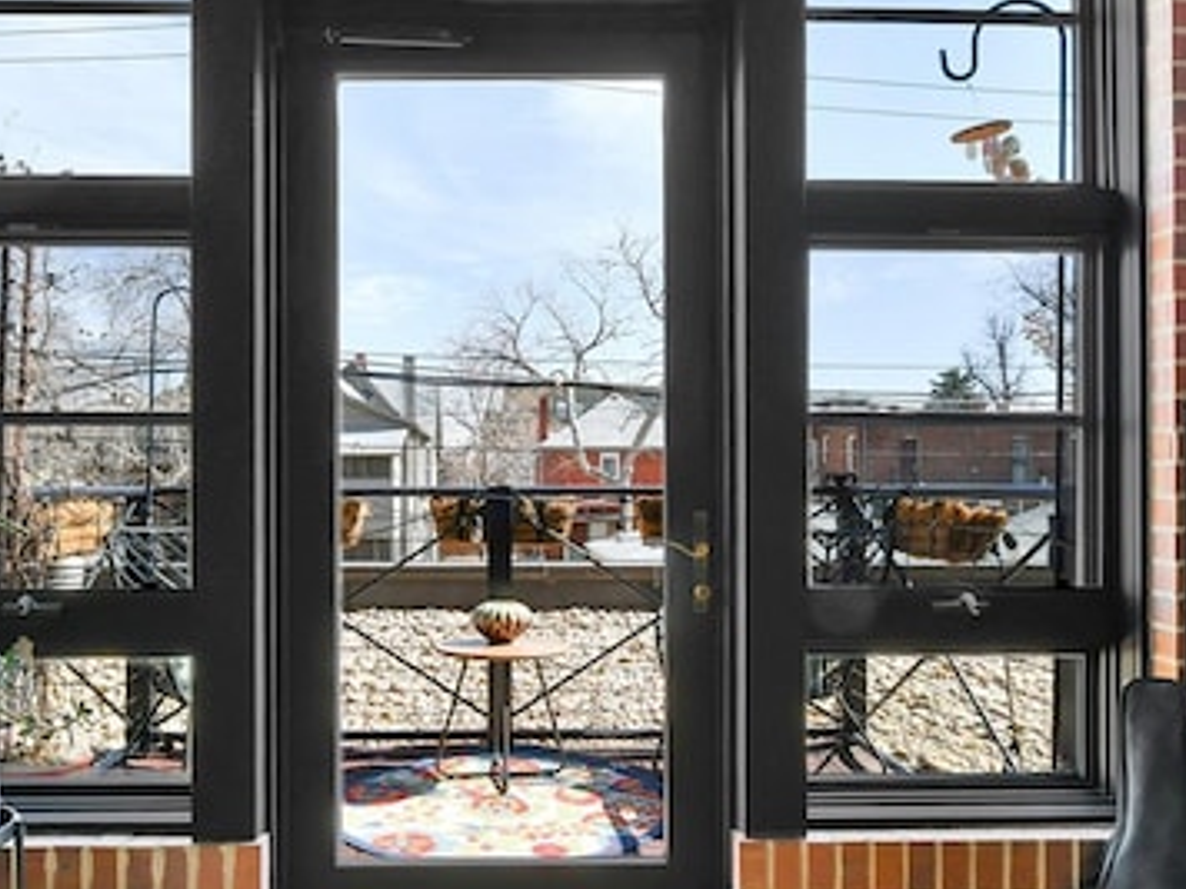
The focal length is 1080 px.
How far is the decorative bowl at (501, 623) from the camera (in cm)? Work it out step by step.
Edges: (470, 622), (532, 622)
Actual size ≈ 14.2 cm
Apparent size = 532 − 470 = 62 px
Distance = focal length × actual size / apparent size = 1080 × 14.2 / 62 = 247.4 cm
